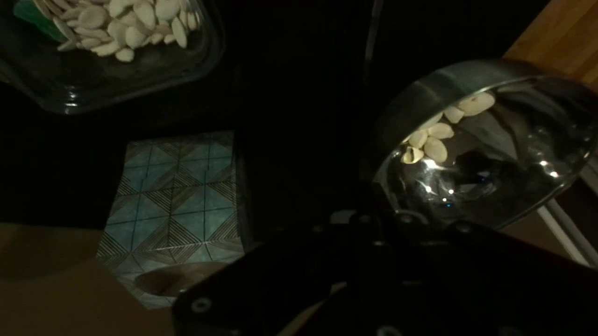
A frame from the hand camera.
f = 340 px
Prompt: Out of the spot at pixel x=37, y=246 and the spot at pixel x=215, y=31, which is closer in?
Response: The spot at pixel x=215, y=31

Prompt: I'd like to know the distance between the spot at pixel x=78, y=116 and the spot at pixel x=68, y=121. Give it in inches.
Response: 0.5 inches

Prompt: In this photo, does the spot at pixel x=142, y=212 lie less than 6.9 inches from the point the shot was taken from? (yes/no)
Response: No

